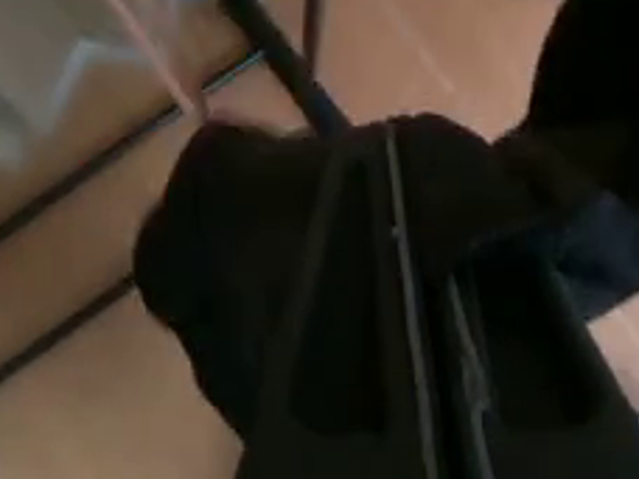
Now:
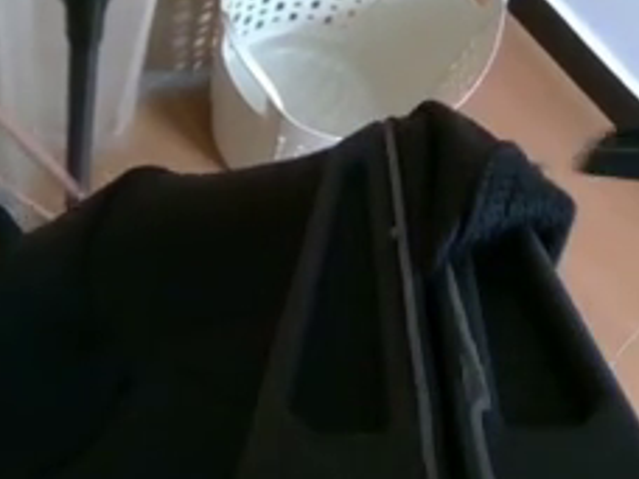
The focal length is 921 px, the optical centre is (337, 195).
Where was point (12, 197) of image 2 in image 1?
out of view
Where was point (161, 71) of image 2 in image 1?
out of view
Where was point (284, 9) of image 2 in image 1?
out of view
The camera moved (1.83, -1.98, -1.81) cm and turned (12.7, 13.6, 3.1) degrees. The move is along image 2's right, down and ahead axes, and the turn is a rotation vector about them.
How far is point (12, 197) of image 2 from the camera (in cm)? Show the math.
Match in image 1: out of view, so can't triangulate
Depth by eye ≈ 137.5 cm
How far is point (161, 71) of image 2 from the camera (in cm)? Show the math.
Match in image 1: out of view, so can't triangulate
Depth by eye ≈ 151.5 cm
